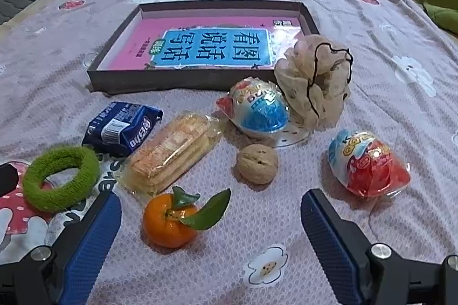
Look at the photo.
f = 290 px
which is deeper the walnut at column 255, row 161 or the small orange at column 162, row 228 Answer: It's the walnut.
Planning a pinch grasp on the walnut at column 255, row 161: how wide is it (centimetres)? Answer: Close to 3.4 centimetres.
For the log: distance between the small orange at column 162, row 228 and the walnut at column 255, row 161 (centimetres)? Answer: Just about 8.9 centimetres.
